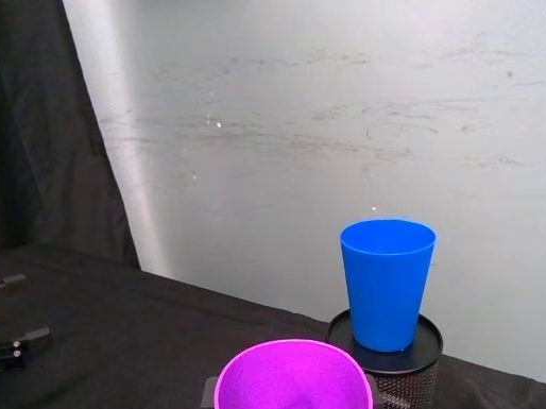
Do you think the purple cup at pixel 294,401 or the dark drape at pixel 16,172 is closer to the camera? the purple cup
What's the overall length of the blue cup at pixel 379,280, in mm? 96mm
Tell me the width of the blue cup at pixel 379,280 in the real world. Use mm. 51mm
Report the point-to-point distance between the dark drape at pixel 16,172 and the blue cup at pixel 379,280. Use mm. 806mm
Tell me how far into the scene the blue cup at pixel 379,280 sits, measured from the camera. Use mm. 270mm
